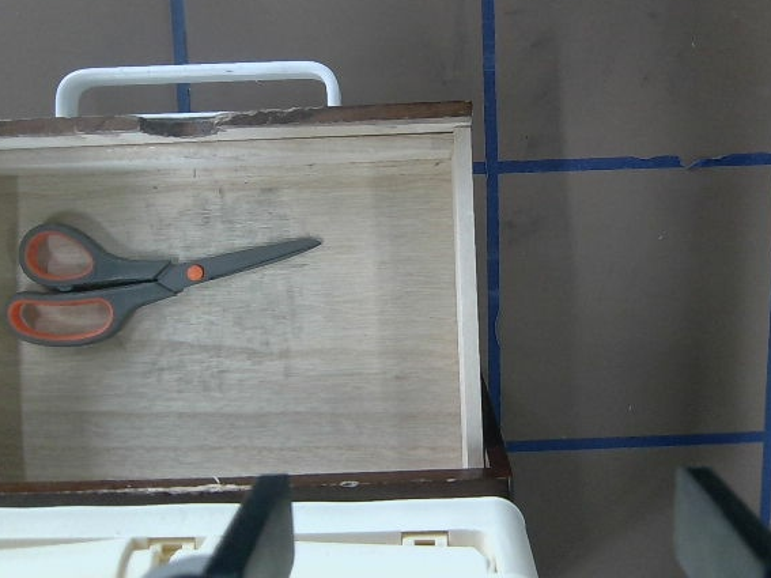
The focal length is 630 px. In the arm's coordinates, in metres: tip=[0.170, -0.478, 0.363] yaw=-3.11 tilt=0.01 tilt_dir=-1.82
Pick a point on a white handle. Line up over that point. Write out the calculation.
White handle: pixel (78, 82)
Where the gripper would land: (451, 312)
Offset right in the picture ≈ -0.220 m
Offset up in the picture ≈ 0.146 m
Picture right, in the arm's axes = (cos(yaw), sin(yaw)) = (cos(-3.11), sin(-3.11)) = (-1.000, -0.032)
Picture up, in the arm's axes = (-sin(yaw), cos(yaw)) = (0.032, -1.000)
Move = offset right × picture right + offset up × picture up = -0.220 × (-1.000, -0.032) + 0.146 × (0.032, -1.000) = (0.225, -0.139) m
New position = tip + move = (0.170, -0.478) + (0.225, -0.139) = (0.395, -0.617) m
Distance to move = √(0.225² + (-0.139)²) = 0.264 m
Lined up to begin with (within 0.02 m)? 0.264 ≥ 0.02, so no
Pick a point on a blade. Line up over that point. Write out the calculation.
Blade: pixel (180, 275)
Where the gripper would land: (451, 312)
Offset right in the picture ≈ -0.173 m
Offset up in the picture ≈ 0.027 m
Picture right, in the arm's axes = (cos(yaw), sin(yaw)) = (cos(-3.11), sin(-3.11)) = (-1.000, -0.032)
Picture up, in the arm's axes = (-sin(yaw), cos(yaw)) = (0.032, -1.000)
Move = offset right × picture right + offset up × picture up = -0.173 × (-1.000, -0.032) + 0.027 × (0.032, -1.000) = (0.174, -0.021) m
New position = tip + move = (0.170, -0.478) + (0.174, -0.021) = (0.344, -0.499) m
Distance to move = √(0.174² + (-0.021)²) = 0.175 m
Lined up to begin with (within 0.02 m)? 0.175 ≥ 0.02, so no
